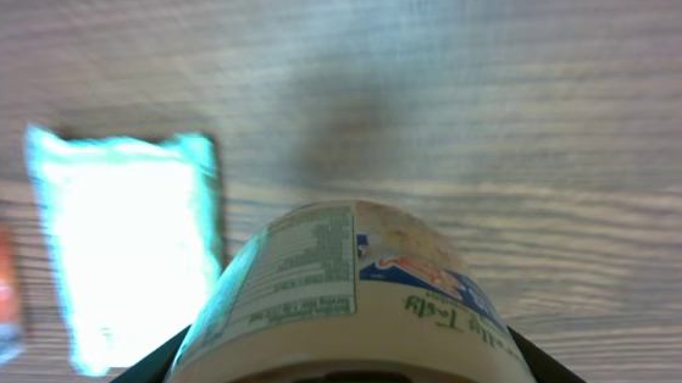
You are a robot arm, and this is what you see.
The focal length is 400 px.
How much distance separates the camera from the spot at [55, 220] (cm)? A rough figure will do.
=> Roughly 18 centimeters.
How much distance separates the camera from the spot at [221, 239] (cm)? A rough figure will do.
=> Roughly 21 centimeters.
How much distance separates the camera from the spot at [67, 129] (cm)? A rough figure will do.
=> Roughly 20 centimeters.
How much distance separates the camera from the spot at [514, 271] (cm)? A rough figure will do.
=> Roughly 21 centimeters.
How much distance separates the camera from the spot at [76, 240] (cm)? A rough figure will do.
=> Roughly 19 centimeters.
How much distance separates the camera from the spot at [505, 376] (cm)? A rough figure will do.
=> Roughly 6 centimeters.
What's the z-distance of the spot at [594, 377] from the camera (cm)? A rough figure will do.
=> Roughly 22 centimeters.
